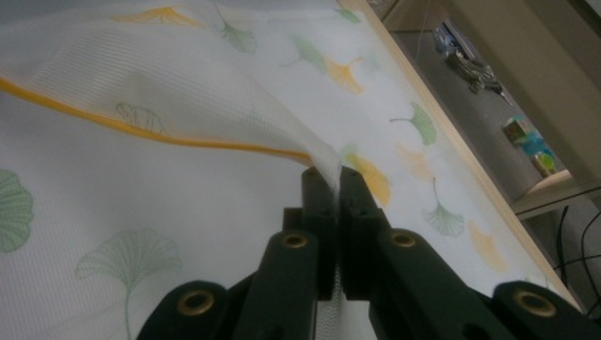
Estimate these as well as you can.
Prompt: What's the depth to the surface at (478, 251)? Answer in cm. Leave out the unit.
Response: 29.9

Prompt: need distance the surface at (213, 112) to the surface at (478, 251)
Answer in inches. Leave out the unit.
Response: 11.5

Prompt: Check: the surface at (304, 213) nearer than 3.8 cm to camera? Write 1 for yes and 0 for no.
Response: 0

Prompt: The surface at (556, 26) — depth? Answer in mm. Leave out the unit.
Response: 1019

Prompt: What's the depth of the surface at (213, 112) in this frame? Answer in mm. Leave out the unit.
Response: 125

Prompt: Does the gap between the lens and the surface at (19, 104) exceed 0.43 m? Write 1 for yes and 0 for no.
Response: 0

